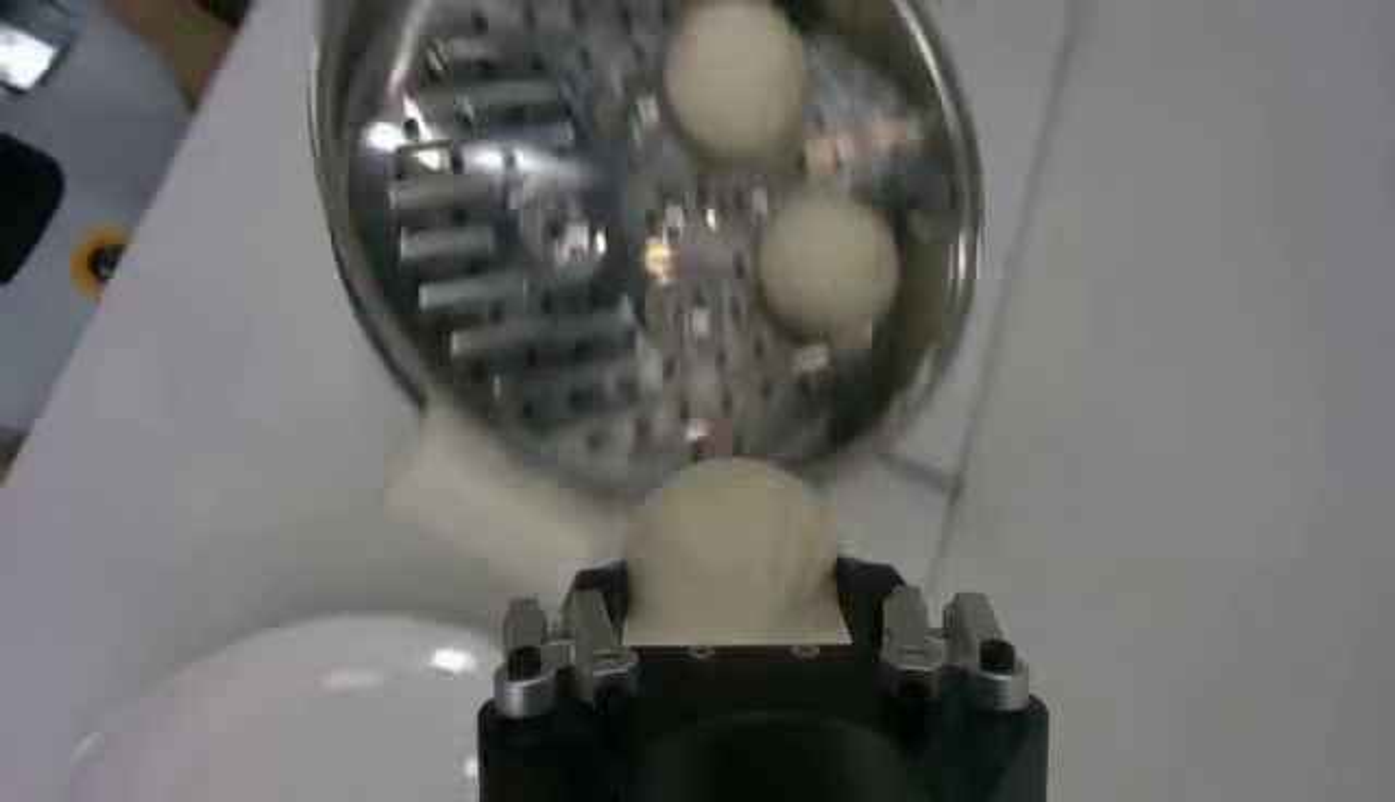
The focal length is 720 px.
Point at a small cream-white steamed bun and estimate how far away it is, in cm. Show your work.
Location: (733, 59)
Opposite edges: (663, 81), (807, 81)
Apparent size = 807 - 663 = 144 px
True size ≈ 7.2 cm
Depth = focal length * true size / apparent size = 720 * 7.2 / 144 = 36.0 cm
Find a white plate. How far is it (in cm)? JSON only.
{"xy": [321, 713], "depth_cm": 41.3}
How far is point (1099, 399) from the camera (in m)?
0.525
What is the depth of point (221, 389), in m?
0.415
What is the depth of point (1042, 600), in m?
0.489
